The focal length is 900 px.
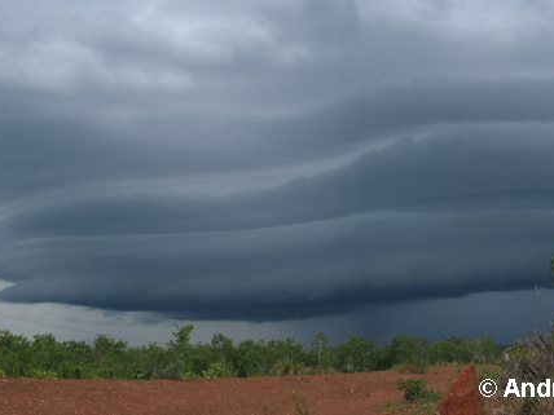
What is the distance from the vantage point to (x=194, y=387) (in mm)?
19431

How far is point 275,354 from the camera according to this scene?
28.2m

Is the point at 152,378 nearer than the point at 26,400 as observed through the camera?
No

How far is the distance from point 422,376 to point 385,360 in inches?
321

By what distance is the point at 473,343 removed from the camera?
3366cm

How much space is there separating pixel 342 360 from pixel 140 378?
10704 millimetres

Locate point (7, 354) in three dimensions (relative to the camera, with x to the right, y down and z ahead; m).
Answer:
(-6.25, 3.42, 21.14)

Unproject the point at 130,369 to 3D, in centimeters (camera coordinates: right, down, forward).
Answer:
(-361, 398, 2227)

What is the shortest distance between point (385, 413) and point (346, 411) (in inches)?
40.9

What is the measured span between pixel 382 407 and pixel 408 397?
72 cm

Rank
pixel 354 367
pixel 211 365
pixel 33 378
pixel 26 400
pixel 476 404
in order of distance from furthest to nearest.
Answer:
1. pixel 354 367
2. pixel 211 365
3. pixel 33 378
4. pixel 26 400
5. pixel 476 404

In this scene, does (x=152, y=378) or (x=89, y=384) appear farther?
(x=152, y=378)

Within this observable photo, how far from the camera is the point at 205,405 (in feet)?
55.0

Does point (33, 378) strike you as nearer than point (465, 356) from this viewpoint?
Yes

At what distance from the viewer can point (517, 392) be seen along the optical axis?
1205cm

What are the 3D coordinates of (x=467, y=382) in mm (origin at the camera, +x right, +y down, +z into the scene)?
(2393, 2192, 11125)

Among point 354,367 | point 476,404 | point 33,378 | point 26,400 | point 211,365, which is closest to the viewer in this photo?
point 476,404

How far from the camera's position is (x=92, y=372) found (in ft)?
70.8

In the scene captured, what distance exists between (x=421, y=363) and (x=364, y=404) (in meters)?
9.92

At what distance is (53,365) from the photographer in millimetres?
22395

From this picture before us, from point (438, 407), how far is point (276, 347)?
1635cm

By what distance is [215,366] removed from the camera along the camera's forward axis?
23333 mm

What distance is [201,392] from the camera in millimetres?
18591
